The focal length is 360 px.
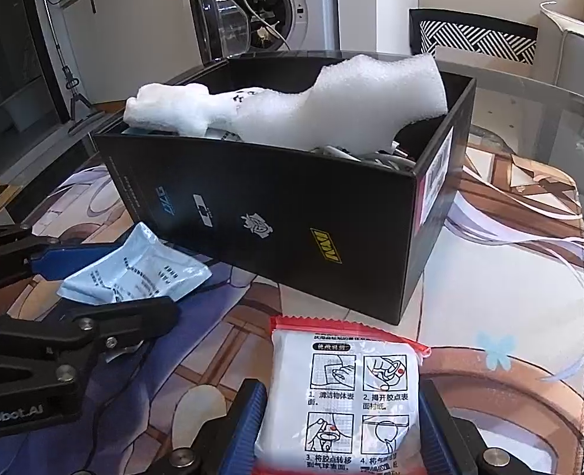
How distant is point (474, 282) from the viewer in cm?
15.6

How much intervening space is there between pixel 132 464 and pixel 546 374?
17.6cm

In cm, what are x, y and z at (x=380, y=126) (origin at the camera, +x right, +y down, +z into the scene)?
(3.5, -4.7, 14.2)

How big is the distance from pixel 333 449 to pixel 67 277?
0.16 m

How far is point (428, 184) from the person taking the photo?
0.12m

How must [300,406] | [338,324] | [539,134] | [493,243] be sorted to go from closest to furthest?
[300,406]
[338,324]
[493,243]
[539,134]

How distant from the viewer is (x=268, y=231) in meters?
0.15

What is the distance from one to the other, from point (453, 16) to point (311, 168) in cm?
157.4

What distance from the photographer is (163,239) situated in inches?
8.39

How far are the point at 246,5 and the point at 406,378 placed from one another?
4.329ft

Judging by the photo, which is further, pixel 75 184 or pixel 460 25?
pixel 460 25

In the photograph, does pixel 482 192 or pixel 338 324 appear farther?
pixel 482 192

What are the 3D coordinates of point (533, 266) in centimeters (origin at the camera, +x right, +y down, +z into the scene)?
(12.4, 1.1, 15.7)

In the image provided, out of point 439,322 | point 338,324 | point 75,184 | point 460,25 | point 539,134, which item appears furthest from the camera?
point 460,25

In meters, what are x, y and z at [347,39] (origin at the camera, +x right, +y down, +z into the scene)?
(0.159, -0.663, 1.059)

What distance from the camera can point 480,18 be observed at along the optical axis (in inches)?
45.53

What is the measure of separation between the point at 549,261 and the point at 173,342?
19.6 cm

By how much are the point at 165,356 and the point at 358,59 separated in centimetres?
15.4

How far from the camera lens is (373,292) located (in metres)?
0.14

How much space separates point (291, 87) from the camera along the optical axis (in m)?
0.23

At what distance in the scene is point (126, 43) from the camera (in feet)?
5.19

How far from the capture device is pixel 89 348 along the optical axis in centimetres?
11.2
